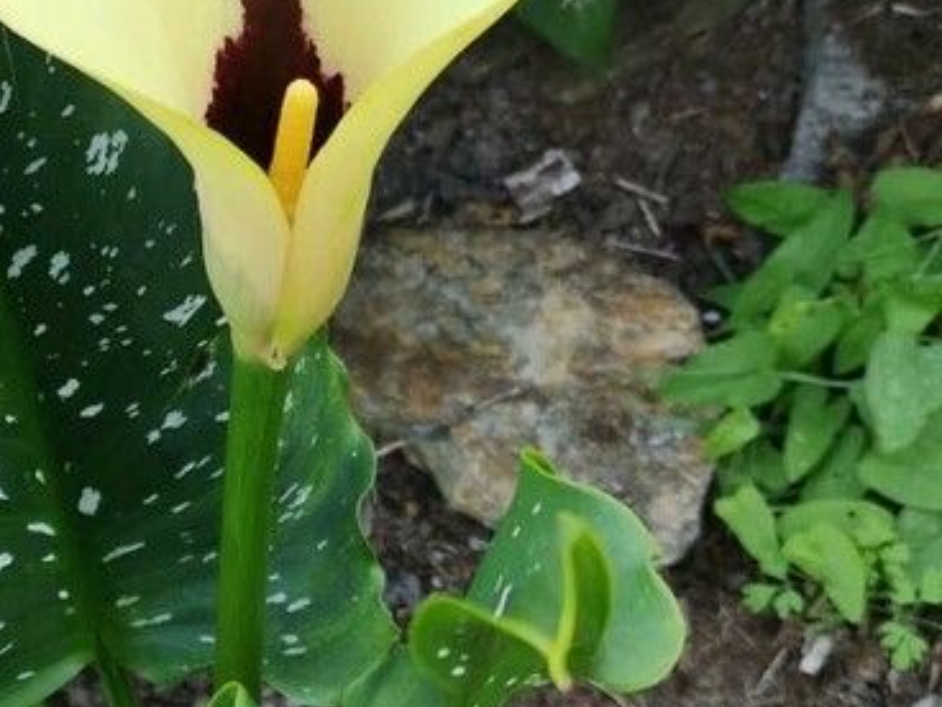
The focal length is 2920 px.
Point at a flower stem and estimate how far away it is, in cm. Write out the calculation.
Location: (247, 521)
Endpoints: (236, 682), (259, 365)
Size in pixels = √((259 − 236)² + (682 − 365)²) = 318 px
Real size ≈ 5.6 cm
Depth = focal length × real size / size in pixels = 2920 × 5.6 / 318 = 51.4 cm
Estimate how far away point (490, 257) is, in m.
0.798
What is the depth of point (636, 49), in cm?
82.0
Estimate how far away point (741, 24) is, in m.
0.822
